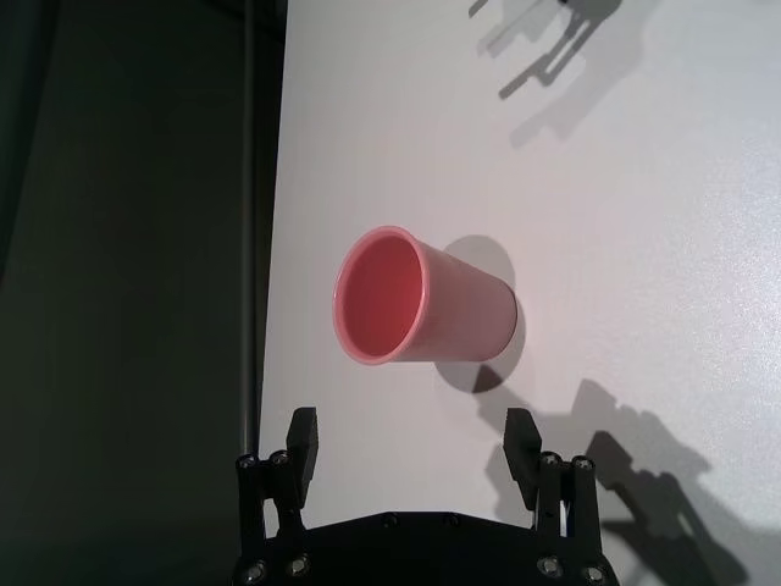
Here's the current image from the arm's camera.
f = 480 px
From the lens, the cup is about 21 cm away.
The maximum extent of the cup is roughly 10 cm.
